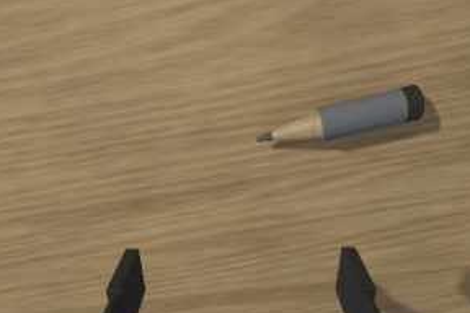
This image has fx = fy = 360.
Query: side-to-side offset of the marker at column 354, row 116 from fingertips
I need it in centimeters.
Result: For the marker at column 354, row 116: 6.1 centimeters to the right.
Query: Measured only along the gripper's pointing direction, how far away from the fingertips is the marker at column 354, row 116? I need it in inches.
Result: 3.5 inches.
